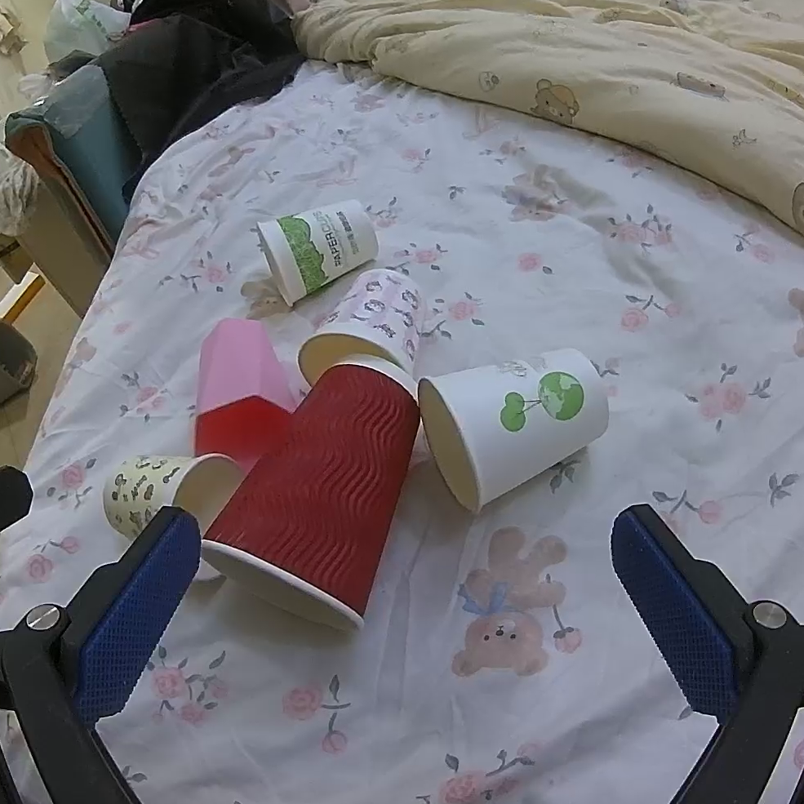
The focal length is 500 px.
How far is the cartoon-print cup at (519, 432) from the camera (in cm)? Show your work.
True size ≈ 5.7 cm
Edge pixels: (504, 362), (529, 479)
Size in pixels = √((529 − 504)² + (479 − 362)²) = 120 px
Distance from the camera = focal length × true size / size in pixels = 500 × 5.7 / 120 = 23.8 cm
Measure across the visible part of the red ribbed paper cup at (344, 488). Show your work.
True size ≈ 6.8 cm
Edge pixels: (257, 463), (396, 504)
Size in pixels = √((396 − 257)² + (504 − 463)²) = 145 px
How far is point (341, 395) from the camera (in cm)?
25.1
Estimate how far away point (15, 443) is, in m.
1.098
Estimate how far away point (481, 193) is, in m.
0.438
